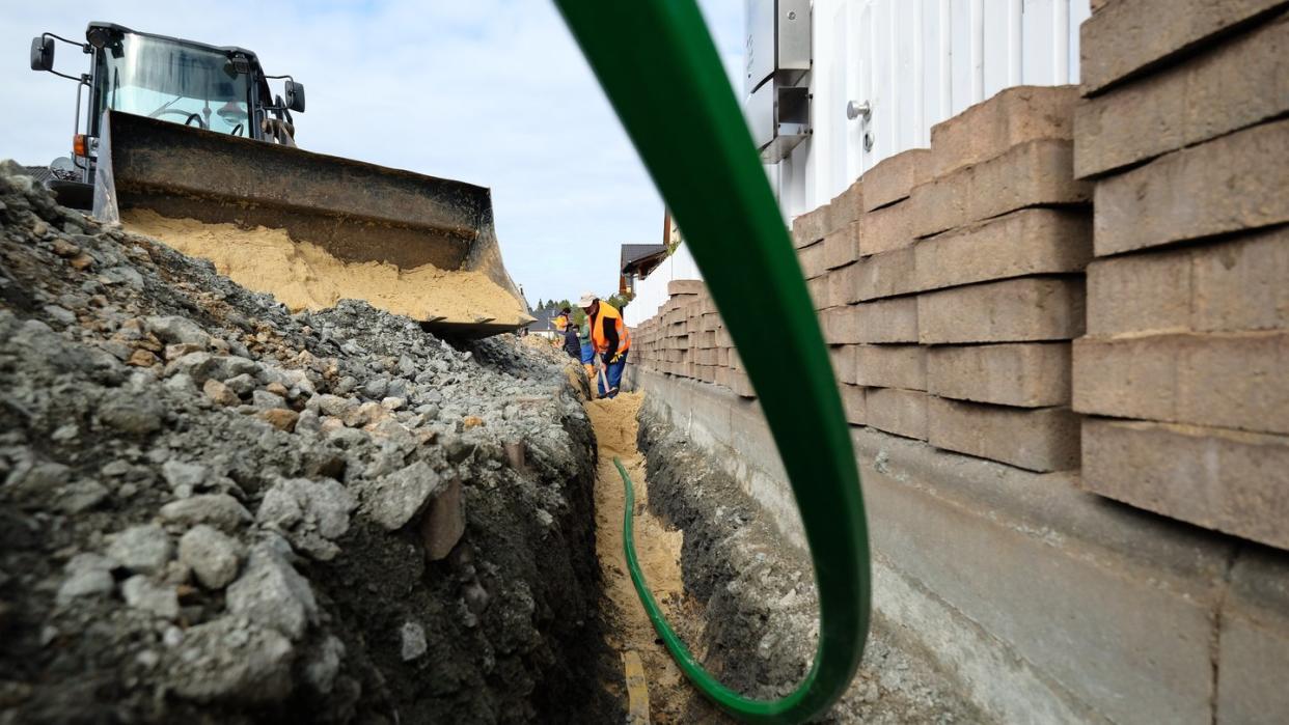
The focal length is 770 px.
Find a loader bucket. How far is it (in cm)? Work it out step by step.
Location: (310, 207)
Edges: (102, 145), (512, 281)
Apparent size = √((512 − 102)² + (281 − 145)²) = 432 px
Actual size ≈ 232.8 cm
Distance from the camera = focal length × actual size ÷ apparent size = 770 × 232.8 ÷ 432 = 414.9 cm
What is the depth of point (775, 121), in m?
3.264
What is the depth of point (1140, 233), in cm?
156.9
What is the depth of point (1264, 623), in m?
1.401
